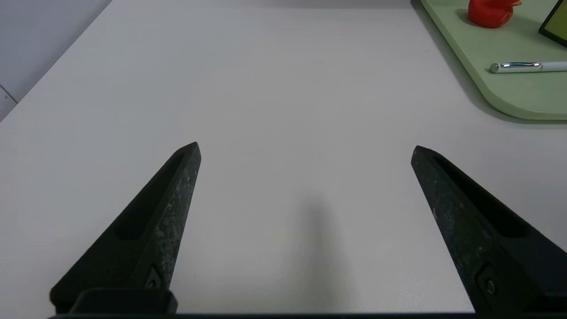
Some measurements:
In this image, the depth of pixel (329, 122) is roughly 24.3 cm.
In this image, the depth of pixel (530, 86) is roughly 26.8 cm.
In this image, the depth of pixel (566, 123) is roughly 23.8 cm.
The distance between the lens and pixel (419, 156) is 11.8 cm.
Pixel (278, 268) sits 16.7 cm from the camera.
